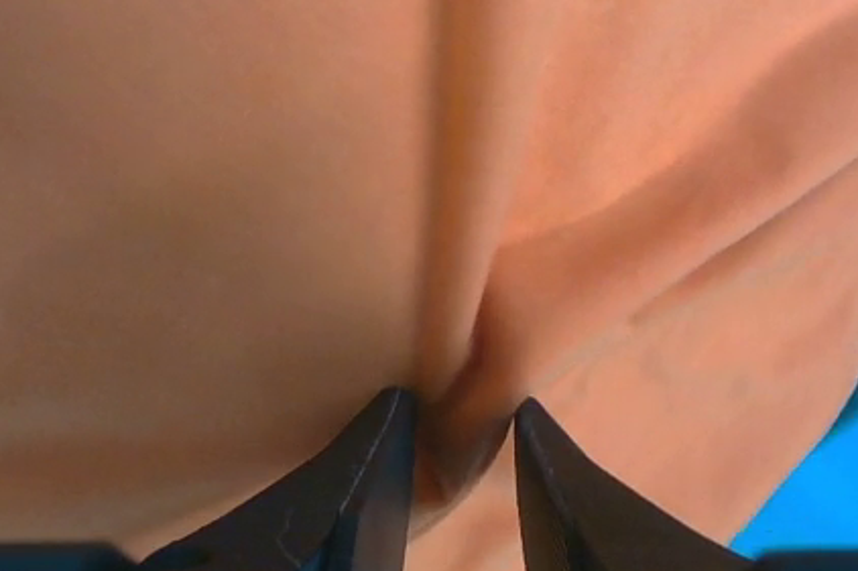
Is the target, the orange cloth @ (238, 122), left or right of where the fingers are? left
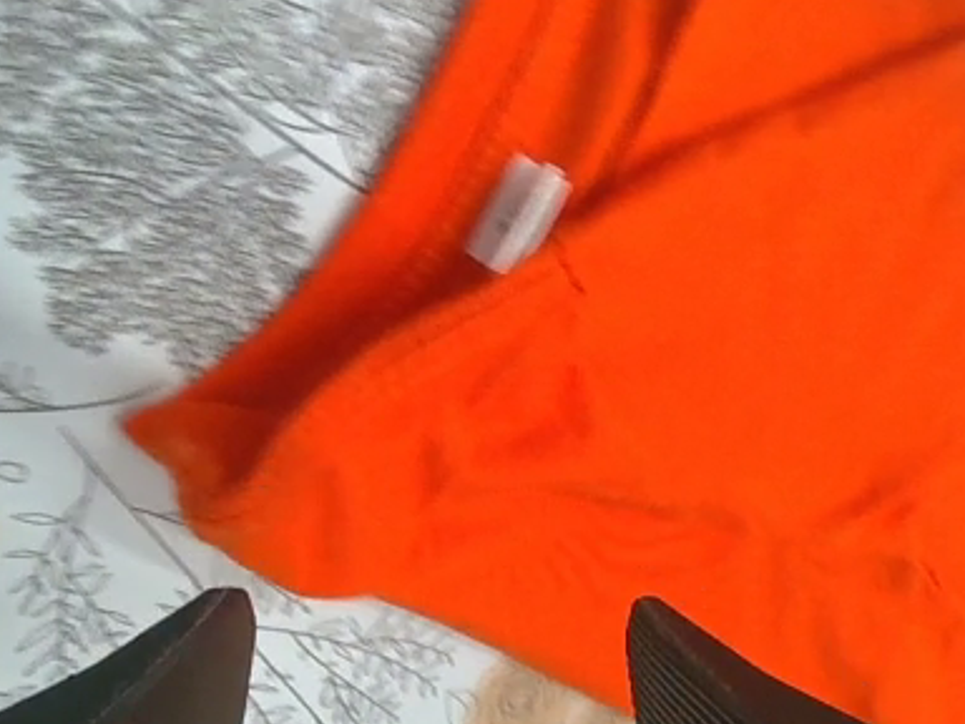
Is the target, the floral cloth @ (11, 144), left or right of where the fingers are? left
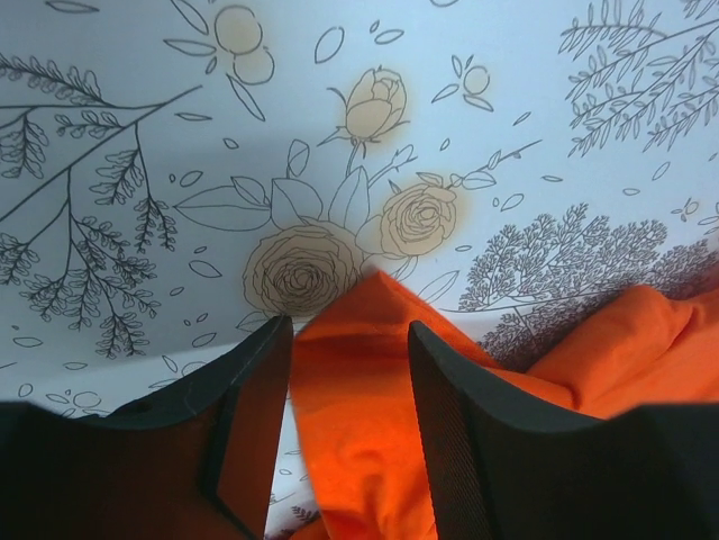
Is the target, the orange cloth @ (645, 349), left or right of where the fingers are? right
